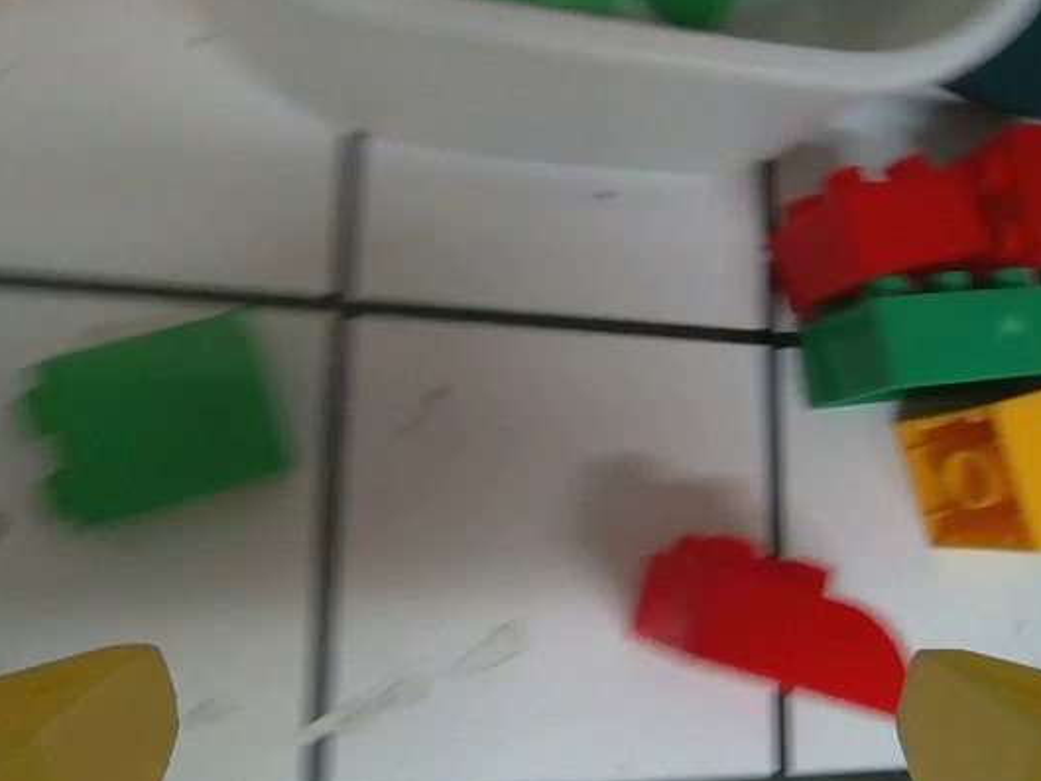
Judging by the image, how wide do you think the loose green brick near [156, 416] is? No need to be exact. Say it as you would aloud.
four centimetres
How far are the lone red brick near [766, 622] and the loose green brick near [156, 416] from each other? No need to be exact. Say it as you would aloud.
twelve centimetres
What is the distance between the camera and the loose green brick near [156, 416]? No need to be exact. Say it as you would aloud.
fourteen centimetres
the depth at the white tray near [648, 95]? No need to be exact. Say it as you would aloud.
thirteen centimetres
